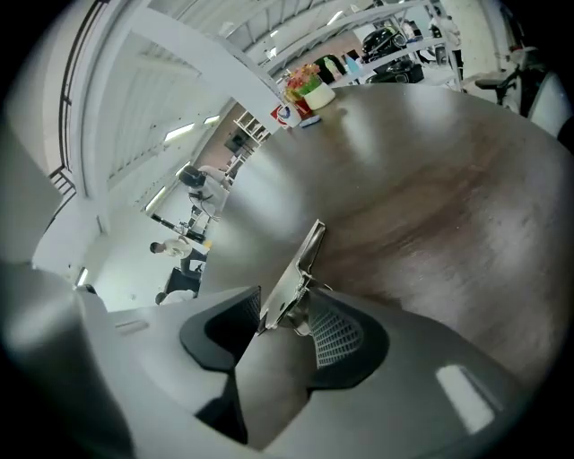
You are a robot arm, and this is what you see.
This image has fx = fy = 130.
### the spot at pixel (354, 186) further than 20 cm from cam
No

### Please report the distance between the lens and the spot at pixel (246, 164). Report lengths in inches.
Estimated at 32.5 in.

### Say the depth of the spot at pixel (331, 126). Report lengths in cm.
Close to 29.3 cm.

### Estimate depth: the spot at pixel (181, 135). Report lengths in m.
I'd estimate 2.868 m.

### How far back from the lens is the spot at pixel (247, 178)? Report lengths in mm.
The depth is 576 mm.

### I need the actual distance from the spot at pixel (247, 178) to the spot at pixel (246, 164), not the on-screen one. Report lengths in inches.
About 12.9 in.

